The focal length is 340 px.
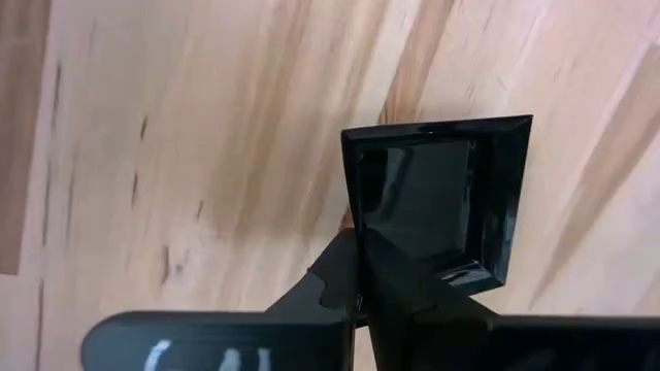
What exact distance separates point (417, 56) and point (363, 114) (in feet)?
0.081

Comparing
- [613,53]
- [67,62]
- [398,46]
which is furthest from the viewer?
[613,53]

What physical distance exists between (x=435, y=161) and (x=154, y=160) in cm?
8.7

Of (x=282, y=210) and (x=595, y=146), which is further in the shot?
(x=595, y=146)

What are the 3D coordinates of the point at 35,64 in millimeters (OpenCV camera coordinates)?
(-71, -30, 79)

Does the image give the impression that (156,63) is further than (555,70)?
No

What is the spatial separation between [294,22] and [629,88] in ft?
0.439

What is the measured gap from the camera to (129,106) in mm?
87

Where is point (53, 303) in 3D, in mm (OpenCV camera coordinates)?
(-83, 34, 98)

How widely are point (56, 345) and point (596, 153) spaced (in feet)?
0.682

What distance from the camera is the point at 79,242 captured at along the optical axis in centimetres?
9.5

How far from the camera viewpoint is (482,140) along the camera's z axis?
0.113 meters

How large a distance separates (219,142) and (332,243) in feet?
0.143

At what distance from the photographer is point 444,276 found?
0.405 feet

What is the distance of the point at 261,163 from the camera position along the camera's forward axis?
101 millimetres

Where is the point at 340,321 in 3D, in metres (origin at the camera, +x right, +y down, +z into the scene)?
(0.001, 0.014, 0.035)

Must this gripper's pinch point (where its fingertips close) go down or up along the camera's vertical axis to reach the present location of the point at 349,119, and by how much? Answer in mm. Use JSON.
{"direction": "up", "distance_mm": 41}

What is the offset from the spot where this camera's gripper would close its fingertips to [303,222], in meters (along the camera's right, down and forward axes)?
(-0.020, -0.008, 0.002)

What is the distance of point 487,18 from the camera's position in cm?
10.5

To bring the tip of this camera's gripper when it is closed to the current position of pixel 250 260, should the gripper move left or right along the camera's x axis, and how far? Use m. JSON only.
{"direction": "left", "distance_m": 0.037}

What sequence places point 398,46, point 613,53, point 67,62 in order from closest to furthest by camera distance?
point 67,62, point 398,46, point 613,53

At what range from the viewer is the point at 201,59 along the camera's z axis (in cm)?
8.8

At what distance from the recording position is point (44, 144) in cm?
8.5

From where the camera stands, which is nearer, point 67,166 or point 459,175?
point 67,166

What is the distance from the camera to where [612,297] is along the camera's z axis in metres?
0.173

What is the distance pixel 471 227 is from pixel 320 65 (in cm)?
8.0

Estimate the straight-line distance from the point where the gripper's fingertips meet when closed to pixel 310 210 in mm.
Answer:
21
